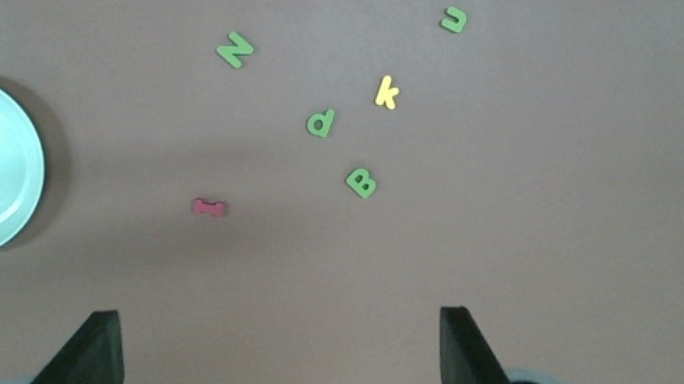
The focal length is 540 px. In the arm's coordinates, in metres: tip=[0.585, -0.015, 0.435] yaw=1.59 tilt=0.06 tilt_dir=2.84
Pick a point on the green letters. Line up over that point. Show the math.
Green letters: pixel (323, 122)
Spot straight below the gripper: (296, 151)
Offset right in the picture ≈ 0.031 m
Offset up in the picture ≈ 0.032 m
Picture right, in the arm's axes = (cos(yaw), sin(yaw)) = (cos(1.59), sin(1.59)) = (-0.019, 1.000)
Picture up, in the arm's axes = (-sin(yaw), cos(yaw)) = (-1.000, -0.019)
Move = offset right · picture right + offset up · picture up = 0.031 · (-0.019, 1.000) + 0.032 · (-1.000, -0.019) = (-0.033, 0.030) m
Goal = tip + move = (0.585, -0.015) + (-0.033, 0.030) = (0.552, 0.015) m
Length of the move = √((-0.033)² + 0.030²) = 0.045 m
Lined up before the move (within 0.02 m)? 0.045 ≥ 0.02, so no
